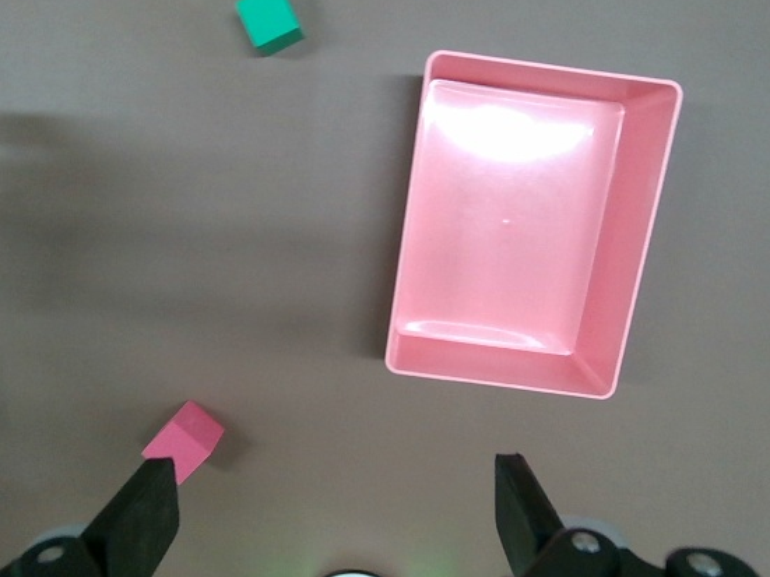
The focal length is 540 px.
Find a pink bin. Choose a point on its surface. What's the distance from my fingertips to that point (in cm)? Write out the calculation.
Where the fingertips would meet: at (336, 463), depth ≈ 16.4 cm
Pink bin: at (541, 159), depth ≈ 61.2 cm
Forward = object depth - fingertip depth = 61.2 - 16.4 = 44.8 cm
Right of the fingertips ≈ 20.3 cm
Down from the fingertips ≈ -18.0 cm
Distance = √(forward² + right² + down²) = √(44.8² + 20.3² + (-18.0)²) = 52.4 cm
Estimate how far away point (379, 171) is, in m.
0.622
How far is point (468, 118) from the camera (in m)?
0.606
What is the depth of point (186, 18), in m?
0.597
